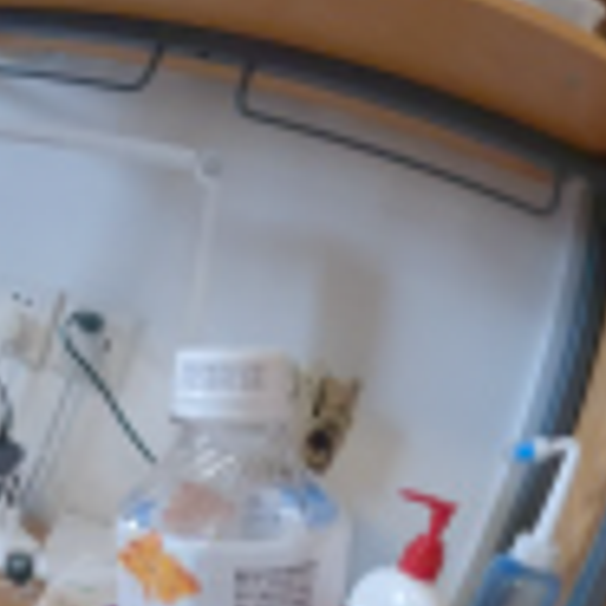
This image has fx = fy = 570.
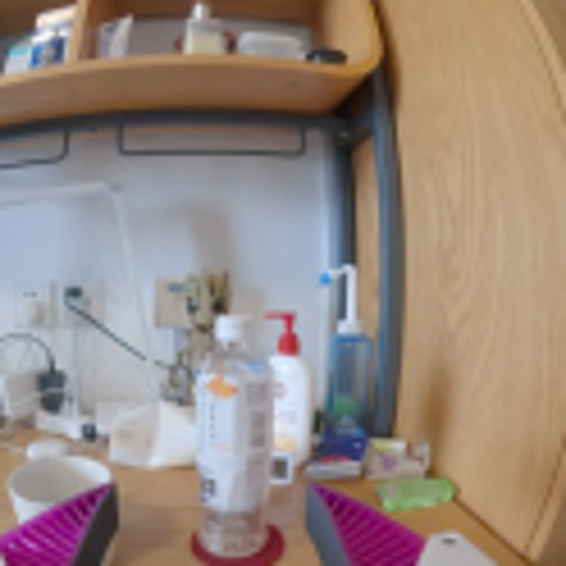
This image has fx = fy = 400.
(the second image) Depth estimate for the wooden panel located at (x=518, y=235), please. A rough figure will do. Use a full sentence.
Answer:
In camera coordinates, the wooden panel located at (x=518, y=235) has a depth of 0.33 metres.
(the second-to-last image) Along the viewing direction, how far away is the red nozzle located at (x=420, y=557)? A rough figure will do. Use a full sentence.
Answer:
In camera coordinates, the red nozzle located at (x=420, y=557) has a depth of 0.32 metres.
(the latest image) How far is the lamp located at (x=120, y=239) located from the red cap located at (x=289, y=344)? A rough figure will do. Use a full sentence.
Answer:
The 3D distance between the lamp located at (x=120, y=239) and the red cap located at (x=289, y=344) comes to 0.37 metres.
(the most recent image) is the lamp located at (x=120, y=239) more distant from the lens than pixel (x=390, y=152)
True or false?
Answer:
True.
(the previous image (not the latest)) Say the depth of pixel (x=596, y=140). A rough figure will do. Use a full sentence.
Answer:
Seen from the camera, pixel (x=596, y=140) lies at a depth of 0.45 metres.
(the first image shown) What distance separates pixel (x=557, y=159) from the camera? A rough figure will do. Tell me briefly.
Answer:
Pixel (x=557, y=159) sits 0.47 metres from the camera.
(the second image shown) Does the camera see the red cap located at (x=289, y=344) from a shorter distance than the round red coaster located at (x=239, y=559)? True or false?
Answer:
False.
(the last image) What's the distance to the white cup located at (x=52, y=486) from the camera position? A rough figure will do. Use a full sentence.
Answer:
The camera sees the white cup located at (x=52, y=486) at a depth of 0.28 metres.
